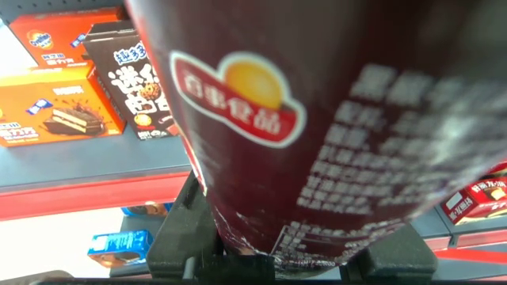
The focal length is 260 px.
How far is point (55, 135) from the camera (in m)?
0.367
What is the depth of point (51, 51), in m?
0.444
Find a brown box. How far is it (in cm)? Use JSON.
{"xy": [113, 44], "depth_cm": 26.3}
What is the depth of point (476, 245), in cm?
69.4
